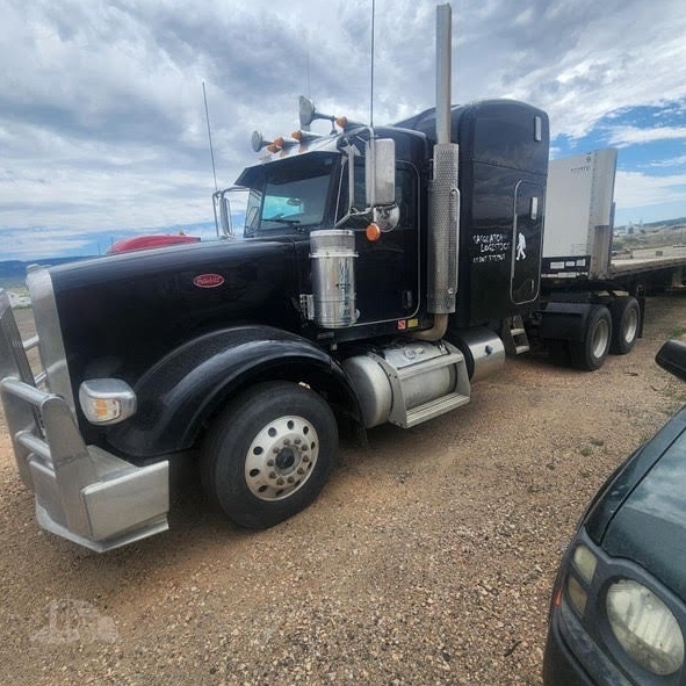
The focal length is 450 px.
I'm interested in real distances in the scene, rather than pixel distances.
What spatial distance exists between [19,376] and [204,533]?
4.85 feet

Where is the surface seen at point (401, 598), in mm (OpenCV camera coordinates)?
(293, 1286, 2265)

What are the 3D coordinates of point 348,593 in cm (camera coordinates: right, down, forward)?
(3, 129, 232)

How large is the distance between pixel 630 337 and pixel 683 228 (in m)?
20.7

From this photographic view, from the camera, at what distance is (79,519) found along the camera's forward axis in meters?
2.17

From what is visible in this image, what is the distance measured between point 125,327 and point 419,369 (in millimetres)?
2291

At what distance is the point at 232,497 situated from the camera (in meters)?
2.65

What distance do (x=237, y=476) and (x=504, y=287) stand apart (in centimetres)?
328

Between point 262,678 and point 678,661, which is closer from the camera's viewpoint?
point 678,661

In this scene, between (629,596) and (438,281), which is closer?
(629,596)

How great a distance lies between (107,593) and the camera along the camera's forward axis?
238 cm

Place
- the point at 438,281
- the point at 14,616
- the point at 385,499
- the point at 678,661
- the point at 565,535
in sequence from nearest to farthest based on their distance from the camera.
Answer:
the point at 678,661 → the point at 14,616 → the point at 565,535 → the point at 385,499 → the point at 438,281

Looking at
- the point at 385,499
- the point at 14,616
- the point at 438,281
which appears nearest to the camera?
the point at 14,616

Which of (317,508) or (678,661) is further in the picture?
(317,508)

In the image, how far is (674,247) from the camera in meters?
13.6

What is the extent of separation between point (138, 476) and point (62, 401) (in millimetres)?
519

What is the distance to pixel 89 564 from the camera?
2582 millimetres

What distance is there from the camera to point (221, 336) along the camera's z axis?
2882mm

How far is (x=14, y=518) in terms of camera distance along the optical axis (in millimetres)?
3019

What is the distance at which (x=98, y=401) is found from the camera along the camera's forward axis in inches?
89.2

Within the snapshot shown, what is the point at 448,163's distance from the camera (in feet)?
12.0

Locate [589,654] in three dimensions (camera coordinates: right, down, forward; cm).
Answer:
(68, 86, 124)

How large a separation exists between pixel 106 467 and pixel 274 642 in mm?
1214
